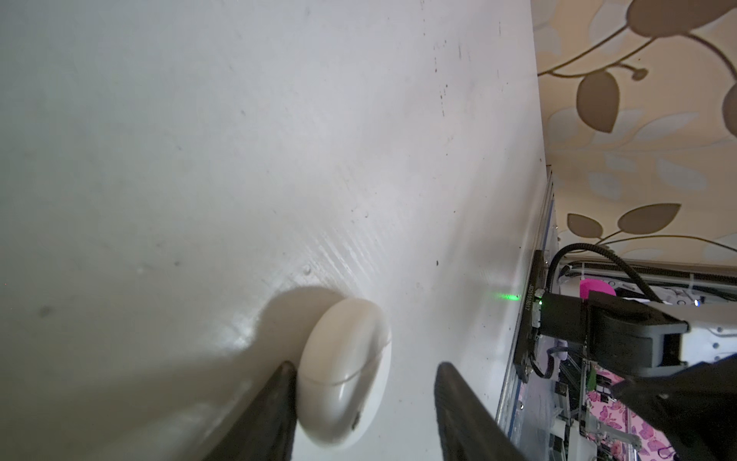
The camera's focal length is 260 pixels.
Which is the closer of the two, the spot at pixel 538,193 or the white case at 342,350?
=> The white case at 342,350 is closest.
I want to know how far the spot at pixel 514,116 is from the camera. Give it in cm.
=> Maybe 32.2 cm.
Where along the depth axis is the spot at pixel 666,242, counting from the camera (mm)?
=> Roughly 551 mm.
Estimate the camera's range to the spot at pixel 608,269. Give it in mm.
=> About 636 mm.
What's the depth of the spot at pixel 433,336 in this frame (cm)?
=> Around 18.2 cm.
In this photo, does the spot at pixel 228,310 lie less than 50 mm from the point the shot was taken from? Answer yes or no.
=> No
